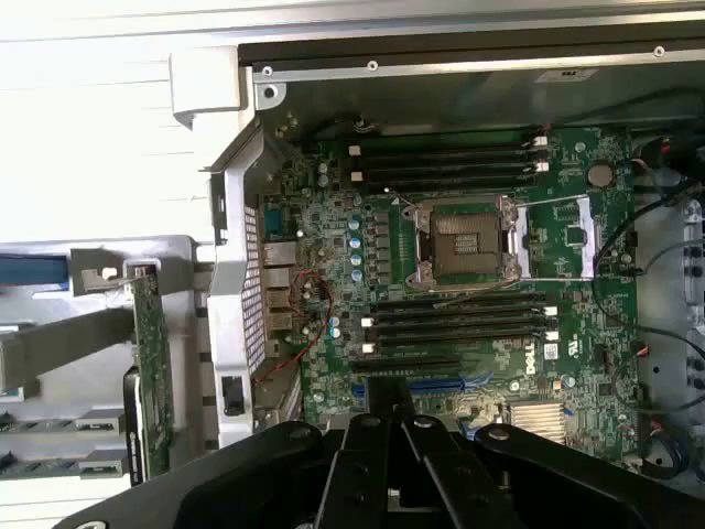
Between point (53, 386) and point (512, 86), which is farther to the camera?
point (53, 386)

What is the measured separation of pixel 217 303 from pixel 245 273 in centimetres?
2.0

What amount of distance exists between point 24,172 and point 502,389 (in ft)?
1.481

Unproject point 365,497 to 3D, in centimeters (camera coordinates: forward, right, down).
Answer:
(7.7, 0.2, 4.1)

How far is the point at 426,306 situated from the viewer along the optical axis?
1.176ft

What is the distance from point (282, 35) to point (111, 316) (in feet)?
0.910

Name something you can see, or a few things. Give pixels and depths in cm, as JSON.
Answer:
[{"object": "socket", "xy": [463, 240], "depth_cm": 35.5}, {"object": "motherboard", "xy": [595, 364], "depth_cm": 36.5}]

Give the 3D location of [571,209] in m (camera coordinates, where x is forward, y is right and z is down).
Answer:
(0.361, 0.183, -0.050)

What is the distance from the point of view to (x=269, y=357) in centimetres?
32.6

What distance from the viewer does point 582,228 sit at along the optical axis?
1.182ft

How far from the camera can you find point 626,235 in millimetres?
360

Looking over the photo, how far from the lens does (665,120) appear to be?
0.351 m

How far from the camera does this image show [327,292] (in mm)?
359

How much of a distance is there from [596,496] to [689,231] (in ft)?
1.289

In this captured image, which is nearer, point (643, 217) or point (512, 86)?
point (512, 86)

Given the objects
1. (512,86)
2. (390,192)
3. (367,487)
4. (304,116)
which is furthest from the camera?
(390,192)

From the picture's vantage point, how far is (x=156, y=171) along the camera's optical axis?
37.2 centimetres

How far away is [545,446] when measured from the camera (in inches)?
3.93
